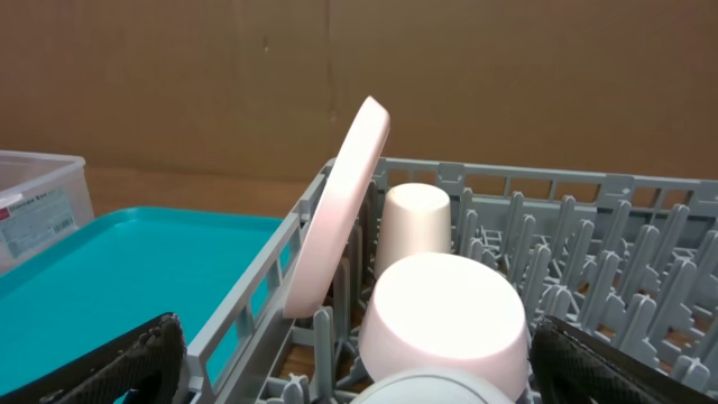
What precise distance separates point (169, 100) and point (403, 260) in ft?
1.847

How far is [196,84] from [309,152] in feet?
0.724

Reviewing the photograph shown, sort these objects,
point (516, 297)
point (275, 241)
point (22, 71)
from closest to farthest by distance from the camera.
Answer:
point (516, 297) < point (275, 241) < point (22, 71)

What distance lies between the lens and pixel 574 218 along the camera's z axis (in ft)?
1.412

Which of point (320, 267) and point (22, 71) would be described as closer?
point (320, 267)

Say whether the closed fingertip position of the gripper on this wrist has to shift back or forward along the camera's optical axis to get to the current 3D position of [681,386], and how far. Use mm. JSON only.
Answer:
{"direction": "back", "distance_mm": 35}

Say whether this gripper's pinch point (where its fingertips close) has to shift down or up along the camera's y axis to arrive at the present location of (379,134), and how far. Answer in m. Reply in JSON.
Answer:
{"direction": "up", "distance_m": 0.078}

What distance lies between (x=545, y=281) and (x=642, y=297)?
0.138 m

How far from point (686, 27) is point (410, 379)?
0.579 meters

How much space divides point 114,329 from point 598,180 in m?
0.526

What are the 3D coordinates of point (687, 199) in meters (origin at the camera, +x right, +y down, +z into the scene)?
(0.373, -0.001, 0.407)

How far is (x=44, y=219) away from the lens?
0.421 m

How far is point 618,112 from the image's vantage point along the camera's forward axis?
519mm

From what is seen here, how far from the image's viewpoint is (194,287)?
38.8cm

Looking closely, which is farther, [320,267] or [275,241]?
[275,241]

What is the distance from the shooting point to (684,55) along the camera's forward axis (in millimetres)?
475

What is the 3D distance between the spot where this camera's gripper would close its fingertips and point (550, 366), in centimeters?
4.8

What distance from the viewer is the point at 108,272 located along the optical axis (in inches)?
16.22

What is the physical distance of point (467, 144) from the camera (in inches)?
22.70

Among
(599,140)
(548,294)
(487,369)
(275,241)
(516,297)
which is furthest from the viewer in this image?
(599,140)

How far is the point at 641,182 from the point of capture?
1.330 ft

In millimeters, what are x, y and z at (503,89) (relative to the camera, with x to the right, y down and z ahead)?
(216, -163, 532)

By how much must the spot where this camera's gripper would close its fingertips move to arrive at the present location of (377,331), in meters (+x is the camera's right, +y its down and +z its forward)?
(0.014, 0.048, 0.135)

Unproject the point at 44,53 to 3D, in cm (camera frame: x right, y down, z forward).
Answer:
(-56.0, -26.4, 64.8)

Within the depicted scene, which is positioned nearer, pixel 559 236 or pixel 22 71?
pixel 559 236

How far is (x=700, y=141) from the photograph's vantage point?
1.689 feet

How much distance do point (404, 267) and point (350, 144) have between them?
9.9cm
